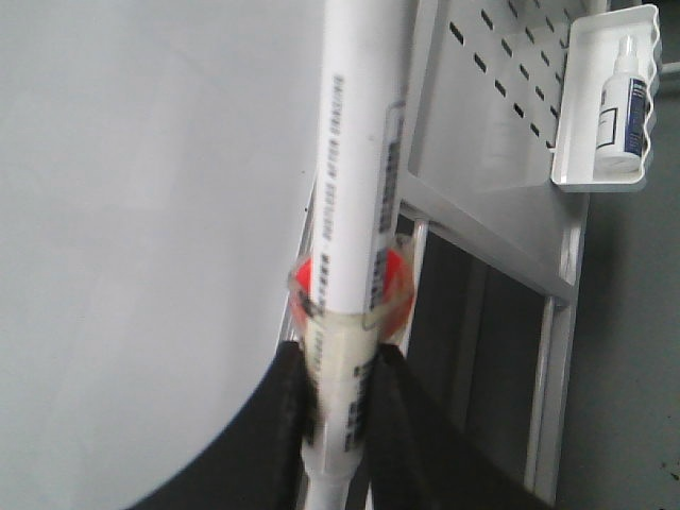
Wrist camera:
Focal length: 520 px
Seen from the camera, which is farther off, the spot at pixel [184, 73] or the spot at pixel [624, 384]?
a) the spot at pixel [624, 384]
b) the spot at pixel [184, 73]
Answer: a
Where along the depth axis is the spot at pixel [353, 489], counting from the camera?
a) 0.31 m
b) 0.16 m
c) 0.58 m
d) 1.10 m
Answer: b
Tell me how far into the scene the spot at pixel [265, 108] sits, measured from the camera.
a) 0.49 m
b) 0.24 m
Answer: b
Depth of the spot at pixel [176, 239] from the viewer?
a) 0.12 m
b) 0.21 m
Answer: b
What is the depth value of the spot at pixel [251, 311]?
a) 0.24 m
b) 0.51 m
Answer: a
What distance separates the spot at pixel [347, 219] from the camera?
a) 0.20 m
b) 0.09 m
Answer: b
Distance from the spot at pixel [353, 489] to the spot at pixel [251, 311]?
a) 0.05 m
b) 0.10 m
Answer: b
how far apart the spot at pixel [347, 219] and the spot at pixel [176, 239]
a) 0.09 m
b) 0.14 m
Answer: b
